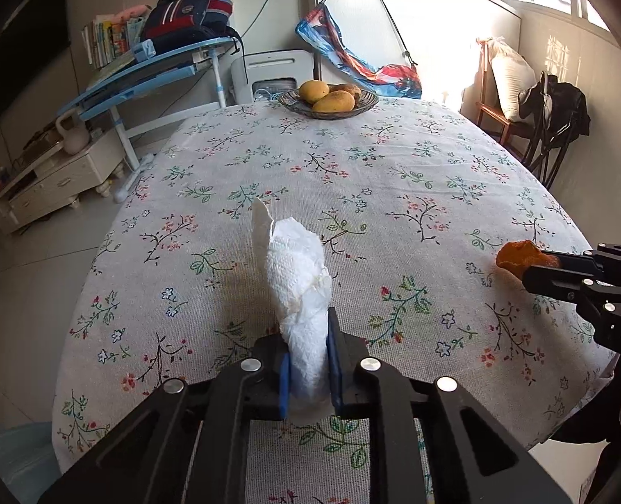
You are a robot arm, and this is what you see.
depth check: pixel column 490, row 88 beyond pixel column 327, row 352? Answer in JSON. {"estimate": true}
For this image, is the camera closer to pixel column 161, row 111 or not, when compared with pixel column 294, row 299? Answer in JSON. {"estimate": false}
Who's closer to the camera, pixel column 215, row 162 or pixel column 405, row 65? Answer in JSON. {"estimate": "pixel column 215, row 162"}
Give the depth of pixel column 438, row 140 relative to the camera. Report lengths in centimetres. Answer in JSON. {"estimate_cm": 27.1}
